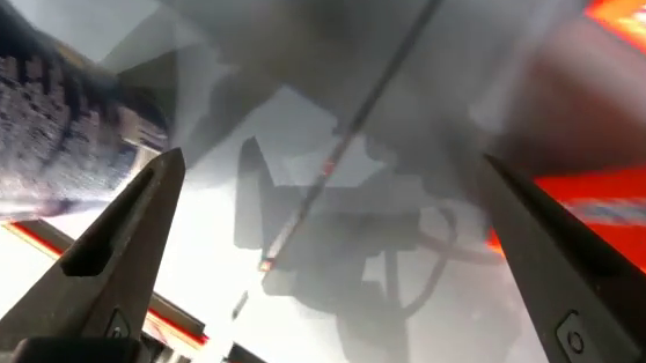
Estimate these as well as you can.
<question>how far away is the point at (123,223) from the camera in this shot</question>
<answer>approximately 8.9 cm</answer>
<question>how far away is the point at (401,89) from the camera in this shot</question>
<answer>approximately 21.1 cm</answer>
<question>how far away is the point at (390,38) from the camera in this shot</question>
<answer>approximately 21.4 cm</answer>
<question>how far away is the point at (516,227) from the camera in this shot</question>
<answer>approximately 10.3 cm</answer>
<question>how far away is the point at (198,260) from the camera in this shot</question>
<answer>approximately 18.7 cm</answer>
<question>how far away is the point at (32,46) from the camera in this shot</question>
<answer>approximately 8.9 cm</answer>
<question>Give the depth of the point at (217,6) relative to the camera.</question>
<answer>approximately 20.2 cm</answer>
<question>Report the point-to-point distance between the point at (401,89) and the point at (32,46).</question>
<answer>approximately 16.7 cm</answer>
